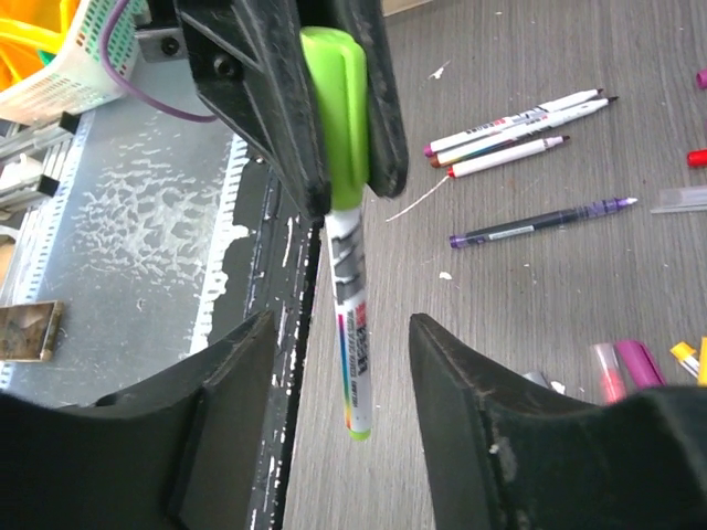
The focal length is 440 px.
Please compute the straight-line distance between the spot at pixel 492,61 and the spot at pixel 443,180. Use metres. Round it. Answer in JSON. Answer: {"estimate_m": 0.11}
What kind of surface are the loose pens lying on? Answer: They are lying on a grey surface with a wood-grain look.
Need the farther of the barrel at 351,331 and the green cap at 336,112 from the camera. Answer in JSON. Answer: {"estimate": "barrel"}
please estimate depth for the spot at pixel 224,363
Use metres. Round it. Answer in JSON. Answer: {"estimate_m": 0.10}
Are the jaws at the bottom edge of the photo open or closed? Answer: They are open, with a clear gap between them.
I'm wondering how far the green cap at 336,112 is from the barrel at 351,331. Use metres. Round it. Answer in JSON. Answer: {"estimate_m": 0.06}
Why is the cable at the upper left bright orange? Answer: The cable at the upper left is actually purple, not orange.
